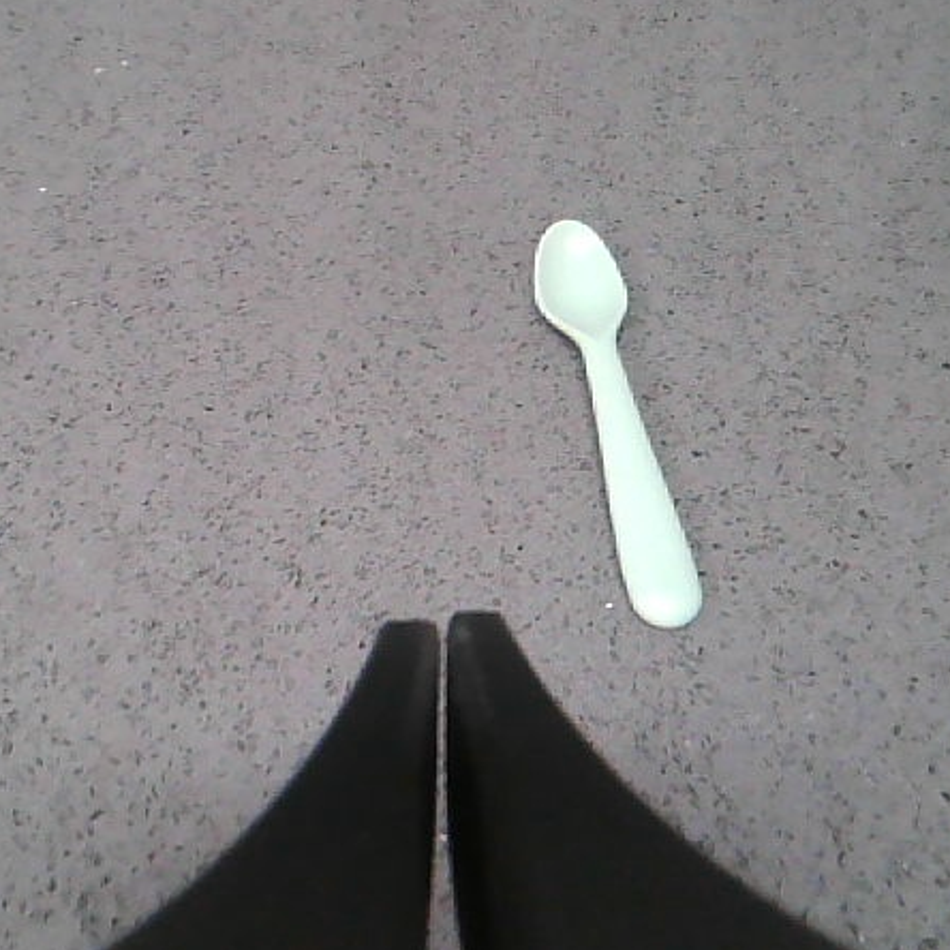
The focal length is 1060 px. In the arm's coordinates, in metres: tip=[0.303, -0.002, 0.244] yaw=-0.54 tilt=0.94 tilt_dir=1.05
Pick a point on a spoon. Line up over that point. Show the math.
Spoon: at (580, 289)
Going straight down, the gripper lands at: (436, 914)
Error right in the picture ≈ 0.053 m
Error up in the picture ≈ 0.207 m
Picture right, in the arm's axes = (cos(yaw), sin(yaw)) = (cos(-0.54), sin(-0.54)) = (0.858, -0.514)
Picture up, in the arm's axes = (-sin(yaw), cos(yaw)) = (0.514, 0.858)
Move = error right × picture right + error up × picture up = 0.053 × (0.858, -0.514) + 0.207 × (0.514, 0.858) = (0.152, 0.150) m
Goal = tip + move = (0.303, -0.002) + (0.152, 0.150) = (0.455, 0.148) m
Length of the move = √(0.152² + 0.150²) = 0.214 m
Lined up already (within 0.02 m)? 0.214 ≥ 0.02, so no
